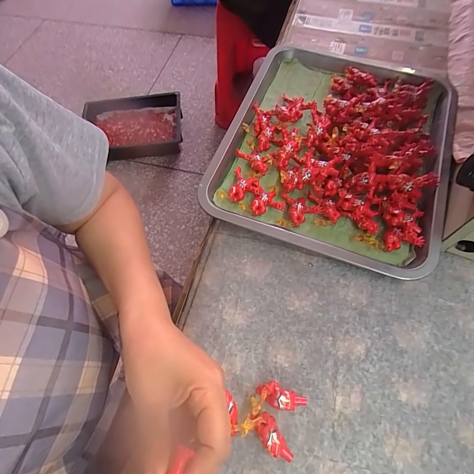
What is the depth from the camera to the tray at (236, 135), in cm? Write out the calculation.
Edges: (203, 174), (441, 250)
Actual span across the line of sight ≈ 31.3 cm
Span in the image = sqrt((441 - 203)^2 + (250 - 174)^2) = 250 px
Focal length ≈ 310 px
Distance = focal length * actual span / span in the image = 310 * 31.3 / 250 = 38.8 cm
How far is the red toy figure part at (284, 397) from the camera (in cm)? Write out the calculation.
Edges: (263, 383), (304, 405)
Actual span across the line of sight ≈ 4.2 cm
Span in the image = sqrt((304 - 263)^2 + (405 - 383)^2) = 47 px
Distance = focal length * actual span / span in the image = 310 * 4.2 / 47 = 27.7 cm
